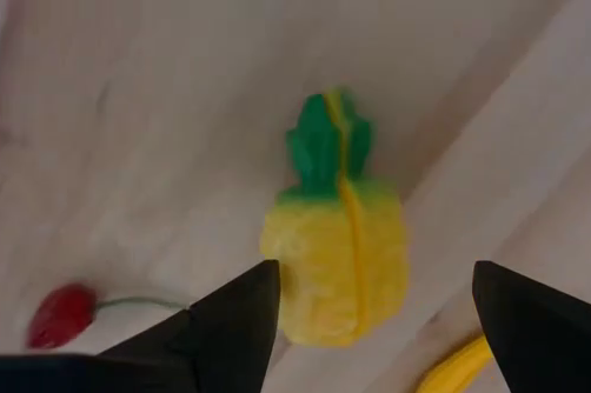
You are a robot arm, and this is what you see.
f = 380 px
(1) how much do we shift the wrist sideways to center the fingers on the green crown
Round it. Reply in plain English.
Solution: Lining my fingers up with the green crown takes a sideways move of 2 cm left.
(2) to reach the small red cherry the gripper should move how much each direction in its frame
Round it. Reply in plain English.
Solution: To land the fingertips on the small red cherry, translate the gripper 12 cm left, 3 cm down and 3 cm forward.
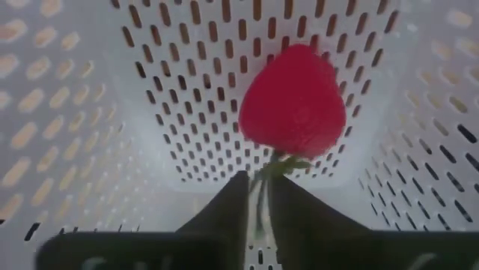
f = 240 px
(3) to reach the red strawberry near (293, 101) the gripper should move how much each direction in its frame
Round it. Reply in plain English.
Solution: To land the fingertips on the red strawberry near (293, 101), translate the gripper 1 cm right, 3 cm up and 1 cm forward.
